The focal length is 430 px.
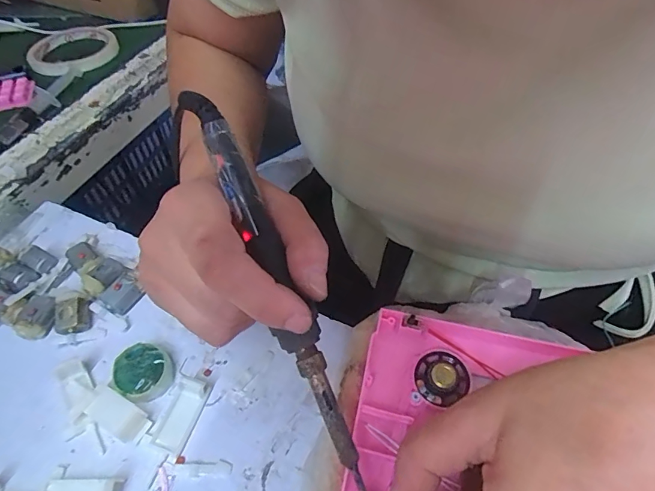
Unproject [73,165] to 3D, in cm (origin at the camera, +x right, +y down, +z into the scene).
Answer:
(-24.2, -7.7, 40.7)

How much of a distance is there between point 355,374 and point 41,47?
0.554m

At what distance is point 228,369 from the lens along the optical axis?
278 mm

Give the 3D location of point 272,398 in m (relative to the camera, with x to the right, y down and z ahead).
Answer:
(-0.034, 0.094, 0.267)

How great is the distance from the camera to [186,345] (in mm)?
290

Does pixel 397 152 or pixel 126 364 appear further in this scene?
pixel 126 364

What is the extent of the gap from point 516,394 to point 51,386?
26.6cm

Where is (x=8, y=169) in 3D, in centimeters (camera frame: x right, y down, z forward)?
(-27.1, -6.5, 36.2)

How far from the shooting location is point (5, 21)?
559 mm

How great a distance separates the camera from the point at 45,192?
38.8 cm

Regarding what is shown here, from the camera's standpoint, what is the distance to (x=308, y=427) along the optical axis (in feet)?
0.843

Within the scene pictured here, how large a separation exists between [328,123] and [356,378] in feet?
0.479

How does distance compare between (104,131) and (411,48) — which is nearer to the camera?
(411,48)

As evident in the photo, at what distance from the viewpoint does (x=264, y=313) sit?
0.571 ft

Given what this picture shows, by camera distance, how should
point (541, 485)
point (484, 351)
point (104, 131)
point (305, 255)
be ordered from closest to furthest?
point (541, 485)
point (305, 255)
point (484, 351)
point (104, 131)

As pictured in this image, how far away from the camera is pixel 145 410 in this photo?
26.2cm

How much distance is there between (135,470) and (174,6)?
0.342m

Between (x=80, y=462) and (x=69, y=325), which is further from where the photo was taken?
(x=69, y=325)

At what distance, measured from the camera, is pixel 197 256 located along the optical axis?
0.561ft

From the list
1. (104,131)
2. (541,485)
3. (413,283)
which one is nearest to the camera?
(541,485)

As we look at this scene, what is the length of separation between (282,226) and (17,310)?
0.213 meters

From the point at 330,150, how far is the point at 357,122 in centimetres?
3.3

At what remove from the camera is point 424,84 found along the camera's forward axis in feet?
0.684
